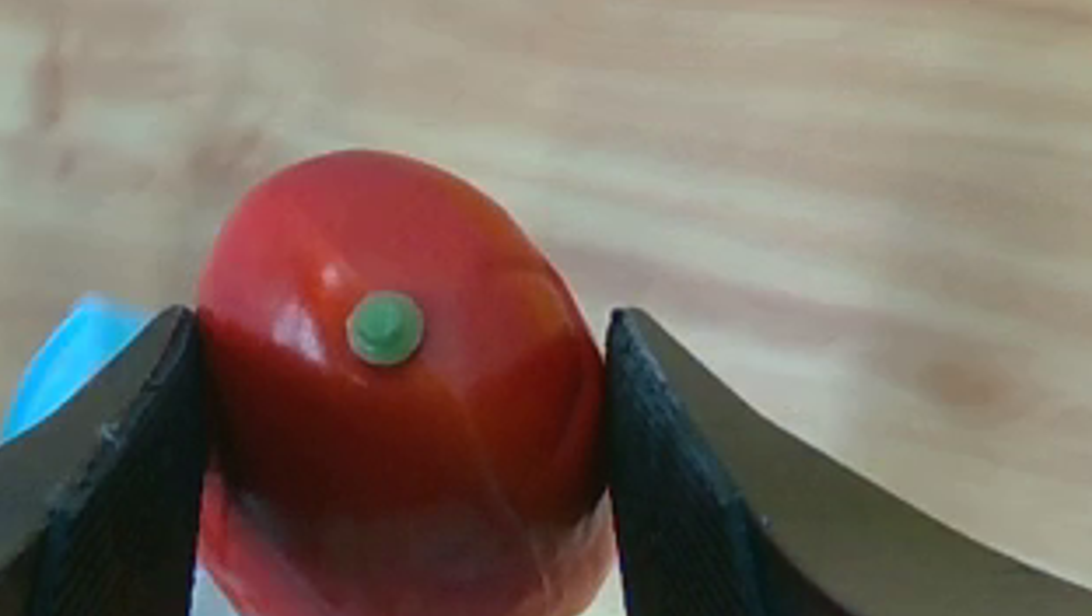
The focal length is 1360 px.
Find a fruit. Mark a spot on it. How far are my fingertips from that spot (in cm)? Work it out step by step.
Where the fingertips would meet: pixel (412, 358), depth ~ 14.9 cm
Fruit: pixel (393, 477), depth ~ 12.8 cm
Ahead = object depth - fingertip depth = 12.8 - 14.9 = -2.1 cm
Right of the fingertips ~ -0.2 cm
Down from the fingertips ~ 0.8 cm
Distance = sqrt(ahead**2 + right**2 + down**2) = sqrt((-2.1)**2 + (-0.2)**2 + 0.8**2) = 2.3 cm
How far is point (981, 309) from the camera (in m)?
0.322
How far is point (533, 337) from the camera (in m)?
0.132
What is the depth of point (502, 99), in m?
0.394
